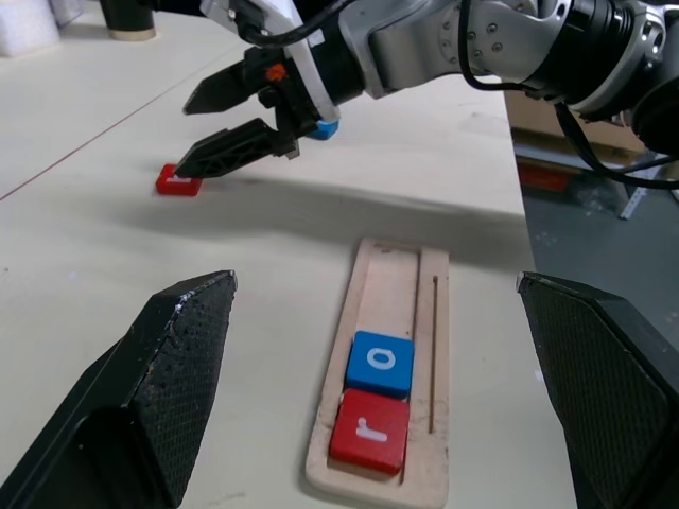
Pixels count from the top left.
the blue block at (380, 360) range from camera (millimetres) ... 210
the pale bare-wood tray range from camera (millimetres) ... 260
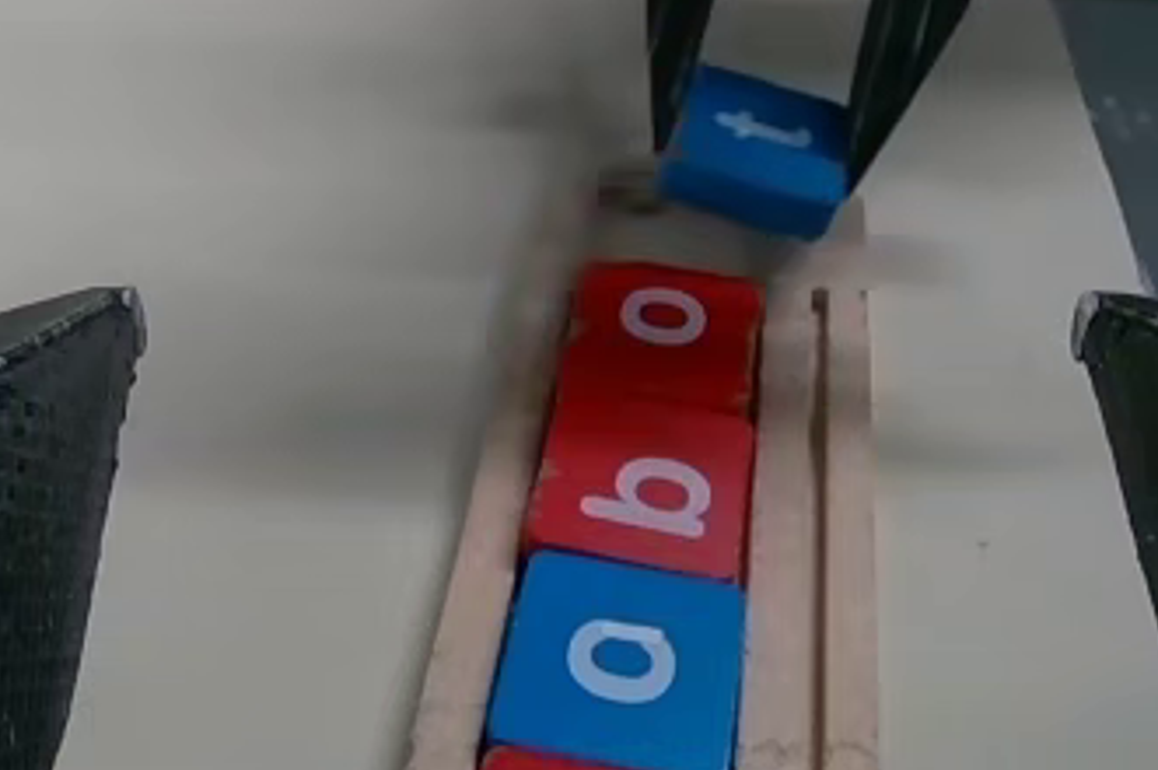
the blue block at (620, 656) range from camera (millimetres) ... 187
